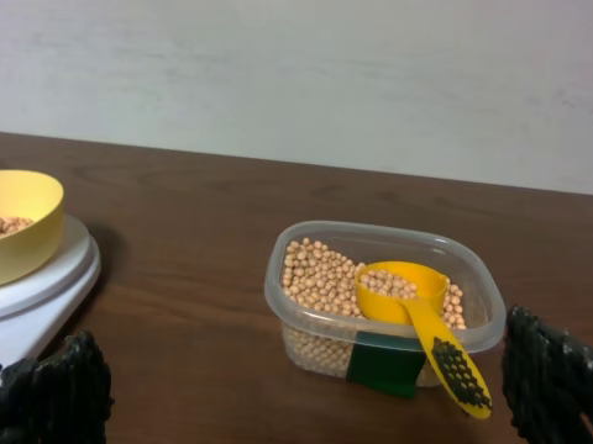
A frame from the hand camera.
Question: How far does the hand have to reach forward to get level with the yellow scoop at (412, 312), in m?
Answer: 0.131 m

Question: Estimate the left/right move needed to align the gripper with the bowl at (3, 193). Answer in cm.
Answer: left by 25.1 cm

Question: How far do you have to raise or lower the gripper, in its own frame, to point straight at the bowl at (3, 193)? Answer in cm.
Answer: down by 5.0 cm

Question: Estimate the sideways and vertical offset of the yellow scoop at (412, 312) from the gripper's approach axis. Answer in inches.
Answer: right by 2.9 in, down by 3.3 in

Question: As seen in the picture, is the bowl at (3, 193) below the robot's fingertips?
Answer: no

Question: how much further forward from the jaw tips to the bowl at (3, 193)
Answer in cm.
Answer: 24.9 cm

